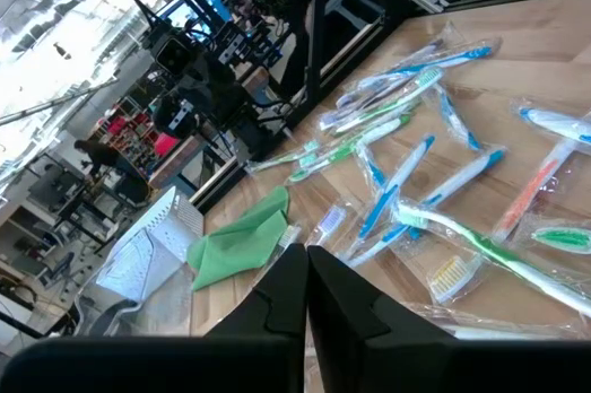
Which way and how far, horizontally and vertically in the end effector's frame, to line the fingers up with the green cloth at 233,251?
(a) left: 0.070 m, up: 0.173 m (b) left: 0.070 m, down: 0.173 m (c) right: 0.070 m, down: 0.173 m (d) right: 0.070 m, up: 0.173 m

(b) left: 0.070 m, down: 0.173 m

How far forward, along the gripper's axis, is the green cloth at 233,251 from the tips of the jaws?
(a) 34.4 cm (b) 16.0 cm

(a) 34.4 cm

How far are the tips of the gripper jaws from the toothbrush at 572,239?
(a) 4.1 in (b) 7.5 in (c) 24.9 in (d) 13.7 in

(b) 7.5 in

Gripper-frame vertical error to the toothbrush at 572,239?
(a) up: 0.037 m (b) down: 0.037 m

(b) down: 0.037 m

